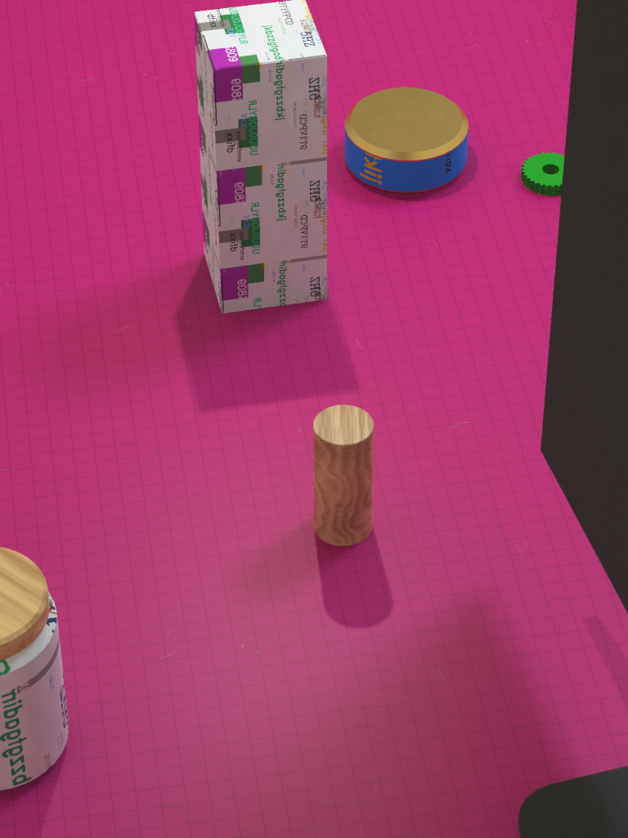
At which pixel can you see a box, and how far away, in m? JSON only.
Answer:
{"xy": [262, 154], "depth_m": 1.490}

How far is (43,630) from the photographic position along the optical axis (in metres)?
1.231

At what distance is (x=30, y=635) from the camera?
121.7 cm

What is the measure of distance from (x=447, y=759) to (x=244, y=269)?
1.286ft

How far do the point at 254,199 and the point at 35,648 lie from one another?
39.6 centimetres

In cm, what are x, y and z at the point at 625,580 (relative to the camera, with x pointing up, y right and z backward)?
(-8.4, 16.2, -126.4)

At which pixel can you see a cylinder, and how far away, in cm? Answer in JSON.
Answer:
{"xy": [343, 475], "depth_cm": 137.3}

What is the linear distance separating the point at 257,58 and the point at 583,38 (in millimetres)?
327

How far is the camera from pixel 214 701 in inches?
52.10

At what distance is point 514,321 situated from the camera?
5.125 feet

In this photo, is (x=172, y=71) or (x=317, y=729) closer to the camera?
(x=317, y=729)

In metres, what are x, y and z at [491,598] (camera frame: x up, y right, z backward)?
(-0.102, 0.100, -1.380)

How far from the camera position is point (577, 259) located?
1239mm

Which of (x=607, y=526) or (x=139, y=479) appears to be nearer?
(x=607, y=526)

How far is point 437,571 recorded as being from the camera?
1396 mm

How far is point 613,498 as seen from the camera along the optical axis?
1.256m

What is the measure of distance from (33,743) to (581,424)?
331 mm

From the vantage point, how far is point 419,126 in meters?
1.662

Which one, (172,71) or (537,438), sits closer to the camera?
(537,438)
